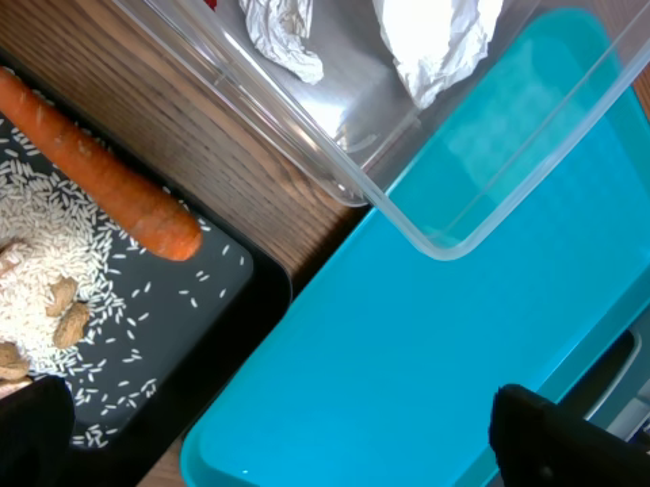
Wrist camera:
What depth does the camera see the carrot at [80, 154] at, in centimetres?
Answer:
Roughly 19.4 cm from the viewpoint.
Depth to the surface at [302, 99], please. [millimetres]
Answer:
That's 246 mm.
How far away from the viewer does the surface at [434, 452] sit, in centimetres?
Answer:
It's roughly 40.5 cm from the lens.
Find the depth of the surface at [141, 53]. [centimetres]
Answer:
The camera is 20.8 cm from the surface at [141, 53].
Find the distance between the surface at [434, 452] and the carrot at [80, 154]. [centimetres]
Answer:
They're about 37.7 cm apart.
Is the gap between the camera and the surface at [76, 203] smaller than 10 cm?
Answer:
no
